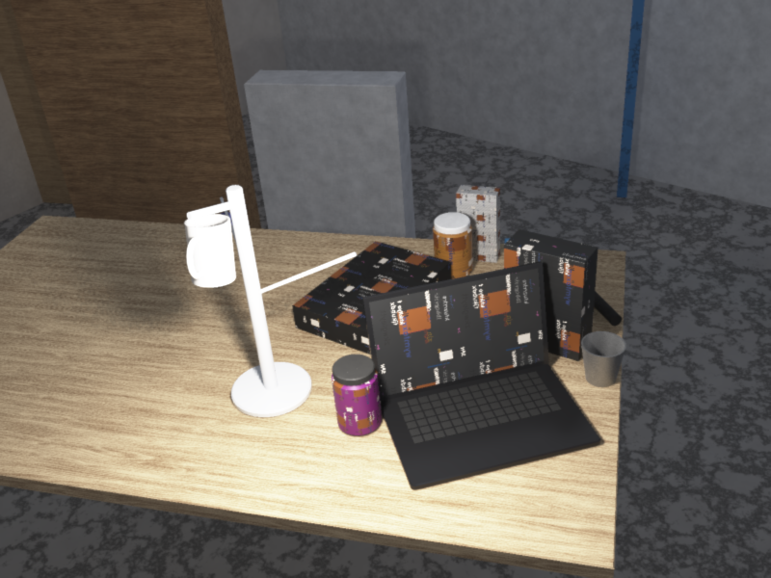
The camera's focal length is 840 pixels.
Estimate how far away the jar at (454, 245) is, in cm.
183.9
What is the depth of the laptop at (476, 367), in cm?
142.3
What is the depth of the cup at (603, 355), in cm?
151.2
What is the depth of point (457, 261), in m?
1.81
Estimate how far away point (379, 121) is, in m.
2.93
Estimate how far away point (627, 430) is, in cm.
267.8
